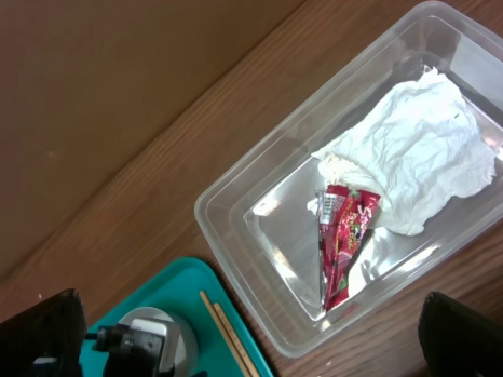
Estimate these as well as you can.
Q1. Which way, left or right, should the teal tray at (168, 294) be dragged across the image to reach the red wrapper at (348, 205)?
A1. Right

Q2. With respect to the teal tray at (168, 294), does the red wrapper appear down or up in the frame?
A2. Up

